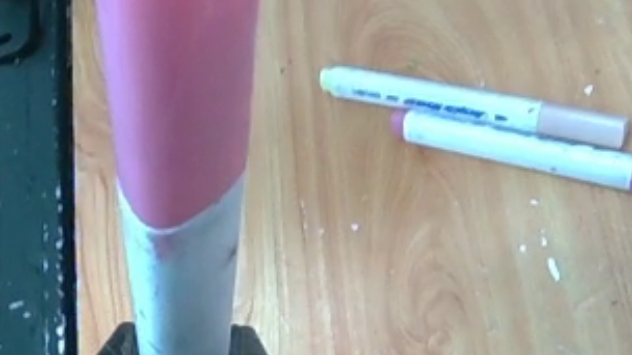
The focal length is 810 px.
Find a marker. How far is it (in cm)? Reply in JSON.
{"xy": [483, 106], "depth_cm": 31.3}
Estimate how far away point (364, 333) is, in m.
0.320
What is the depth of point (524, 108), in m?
0.304
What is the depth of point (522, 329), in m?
0.294
